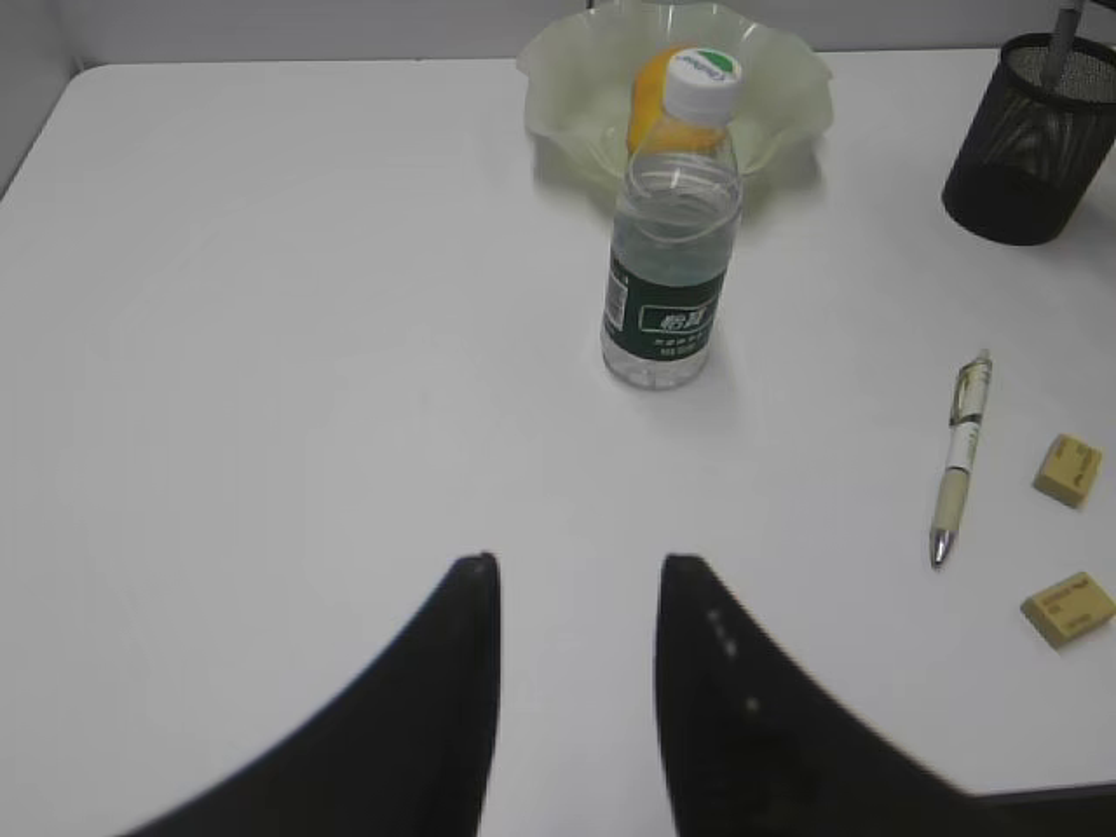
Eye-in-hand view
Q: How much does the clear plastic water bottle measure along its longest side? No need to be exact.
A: 7 inches
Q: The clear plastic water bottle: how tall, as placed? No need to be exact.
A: 6 inches
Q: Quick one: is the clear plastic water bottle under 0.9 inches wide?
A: No
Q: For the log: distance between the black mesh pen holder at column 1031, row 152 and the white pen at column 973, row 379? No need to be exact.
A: 6 inches
